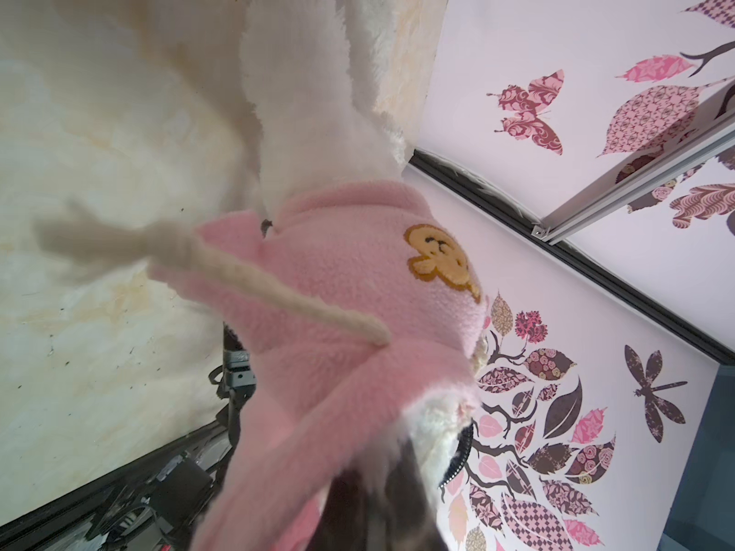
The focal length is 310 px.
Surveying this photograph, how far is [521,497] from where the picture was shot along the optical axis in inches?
28.66

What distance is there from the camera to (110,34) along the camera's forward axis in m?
0.129

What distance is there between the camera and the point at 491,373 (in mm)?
778

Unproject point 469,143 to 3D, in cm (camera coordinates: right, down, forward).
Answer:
(25.4, -30.7, 74.7)

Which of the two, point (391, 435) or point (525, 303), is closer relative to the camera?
point (391, 435)

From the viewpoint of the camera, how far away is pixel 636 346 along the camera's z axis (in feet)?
2.566

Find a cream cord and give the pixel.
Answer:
(212, 267)

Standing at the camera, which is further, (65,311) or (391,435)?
(65,311)

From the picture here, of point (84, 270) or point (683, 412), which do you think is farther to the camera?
point (683, 412)

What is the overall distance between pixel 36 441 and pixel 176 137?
8.84 inches

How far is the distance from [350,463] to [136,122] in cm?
18.5

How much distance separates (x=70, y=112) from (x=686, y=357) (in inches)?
45.95

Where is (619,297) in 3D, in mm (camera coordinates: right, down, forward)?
(655, 54, 792)

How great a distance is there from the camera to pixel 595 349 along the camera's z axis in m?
0.783

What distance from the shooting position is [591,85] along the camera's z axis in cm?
48.0

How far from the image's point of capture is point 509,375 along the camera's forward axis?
30.55 inches

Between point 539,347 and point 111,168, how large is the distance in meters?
0.878

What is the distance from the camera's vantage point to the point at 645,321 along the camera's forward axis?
793 millimetres
